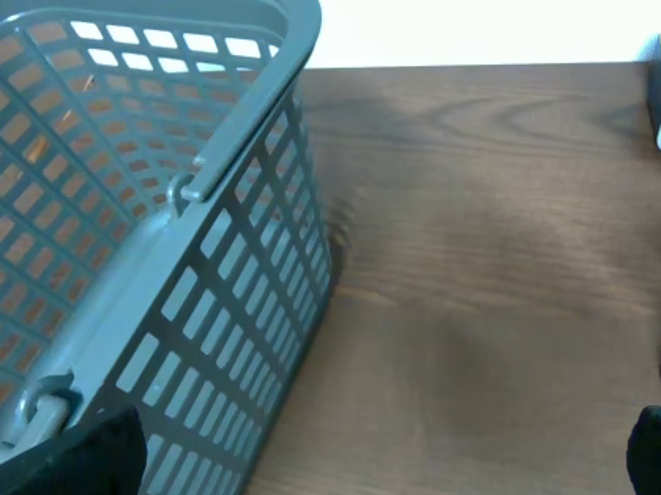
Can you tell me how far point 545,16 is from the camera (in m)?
0.570

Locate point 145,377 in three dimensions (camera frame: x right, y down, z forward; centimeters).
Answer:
(-8.4, 6.0, 24.4)

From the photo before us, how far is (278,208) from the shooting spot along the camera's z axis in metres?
0.329

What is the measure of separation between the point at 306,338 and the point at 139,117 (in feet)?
0.806

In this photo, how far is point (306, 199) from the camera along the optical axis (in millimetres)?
365

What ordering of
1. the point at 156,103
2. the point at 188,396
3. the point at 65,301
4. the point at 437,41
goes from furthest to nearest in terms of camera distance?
the point at 437,41 → the point at 65,301 → the point at 156,103 → the point at 188,396

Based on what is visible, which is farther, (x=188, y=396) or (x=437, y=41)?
(x=437, y=41)

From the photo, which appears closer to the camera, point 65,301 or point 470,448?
point 470,448

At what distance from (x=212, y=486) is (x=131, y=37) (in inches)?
12.96

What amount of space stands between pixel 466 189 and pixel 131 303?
409 mm

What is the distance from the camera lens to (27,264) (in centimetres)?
47.4

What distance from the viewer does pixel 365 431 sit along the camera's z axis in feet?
1.406

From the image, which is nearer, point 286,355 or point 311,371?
point 286,355

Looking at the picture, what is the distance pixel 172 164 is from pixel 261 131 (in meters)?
0.294

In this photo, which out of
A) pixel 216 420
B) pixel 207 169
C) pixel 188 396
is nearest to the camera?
pixel 207 169

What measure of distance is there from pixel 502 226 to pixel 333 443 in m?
0.264

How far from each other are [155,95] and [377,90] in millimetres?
308

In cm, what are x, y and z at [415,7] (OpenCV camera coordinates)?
(10.1, -28.4, 60.0)

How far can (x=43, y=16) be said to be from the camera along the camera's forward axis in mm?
408

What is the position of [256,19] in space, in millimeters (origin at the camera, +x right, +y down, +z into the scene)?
(-46, -143, 329)

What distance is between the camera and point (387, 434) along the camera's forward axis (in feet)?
1.386

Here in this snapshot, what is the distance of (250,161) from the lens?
0.265 m

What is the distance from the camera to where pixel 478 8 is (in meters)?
0.581
